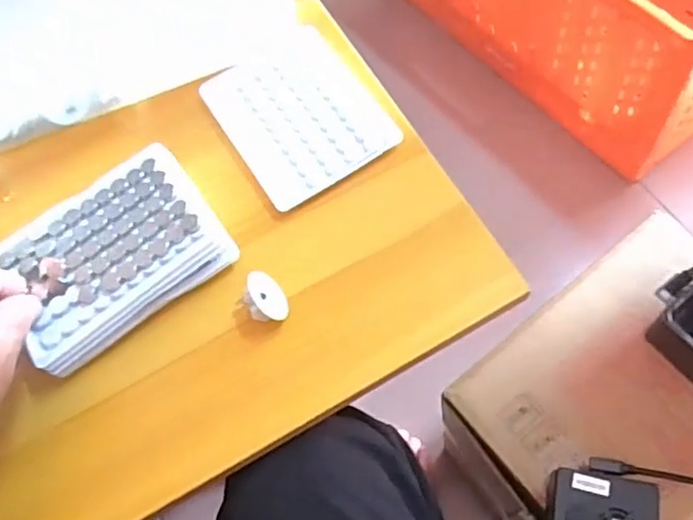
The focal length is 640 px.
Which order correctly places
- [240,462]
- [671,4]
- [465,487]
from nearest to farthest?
1. [240,462]
2. [465,487]
3. [671,4]

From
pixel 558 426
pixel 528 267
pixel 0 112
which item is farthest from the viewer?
pixel 528 267

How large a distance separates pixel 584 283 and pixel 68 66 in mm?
458

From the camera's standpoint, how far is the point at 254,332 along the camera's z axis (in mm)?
395

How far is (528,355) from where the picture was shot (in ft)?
1.79

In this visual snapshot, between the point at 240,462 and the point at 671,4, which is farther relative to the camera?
the point at 671,4

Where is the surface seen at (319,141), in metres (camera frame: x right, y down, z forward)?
(-0.018, -0.081, 0.438)

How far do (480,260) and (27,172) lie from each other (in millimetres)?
328

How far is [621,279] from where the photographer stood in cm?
55.7

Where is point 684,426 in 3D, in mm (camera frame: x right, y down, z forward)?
(272, 134, 497)

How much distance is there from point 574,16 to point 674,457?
1.846 feet

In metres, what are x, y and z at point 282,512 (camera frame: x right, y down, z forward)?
(-0.036, 0.144, 0.368)

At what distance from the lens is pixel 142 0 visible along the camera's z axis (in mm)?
517

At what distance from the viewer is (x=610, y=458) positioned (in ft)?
1.65

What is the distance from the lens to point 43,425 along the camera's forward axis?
394mm

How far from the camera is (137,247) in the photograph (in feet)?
1.30

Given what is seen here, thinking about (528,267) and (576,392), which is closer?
(576,392)

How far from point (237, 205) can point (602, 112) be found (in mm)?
637

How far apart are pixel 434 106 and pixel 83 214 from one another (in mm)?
787

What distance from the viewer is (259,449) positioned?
1.238ft

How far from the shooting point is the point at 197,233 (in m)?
0.39

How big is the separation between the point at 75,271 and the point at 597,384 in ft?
1.34

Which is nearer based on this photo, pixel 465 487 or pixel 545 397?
pixel 545 397
